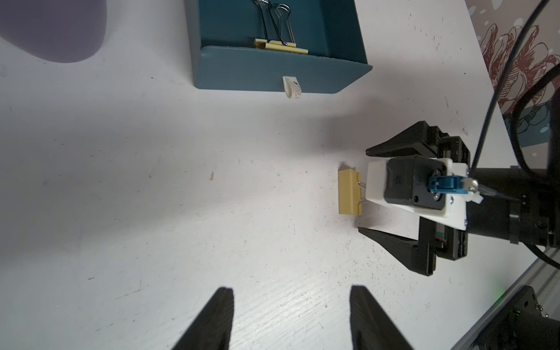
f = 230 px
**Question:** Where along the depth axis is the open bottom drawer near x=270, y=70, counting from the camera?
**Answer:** The open bottom drawer near x=270, y=70 sits about 22.3 cm away.

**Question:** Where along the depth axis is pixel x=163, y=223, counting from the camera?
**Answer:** Pixel x=163, y=223 sits about 21.0 cm away.

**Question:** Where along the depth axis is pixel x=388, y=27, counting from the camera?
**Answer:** Pixel x=388, y=27 sits about 39.0 cm away.

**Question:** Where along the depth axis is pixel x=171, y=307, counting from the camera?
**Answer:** Pixel x=171, y=307 sits about 20.3 cm away.

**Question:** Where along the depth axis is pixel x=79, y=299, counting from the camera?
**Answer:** Pixel x=79, y=299 sits about 18.2 cm away.

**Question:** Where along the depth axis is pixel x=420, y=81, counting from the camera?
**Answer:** Pixel x=420, y=81 sits about 40.3 cm away.

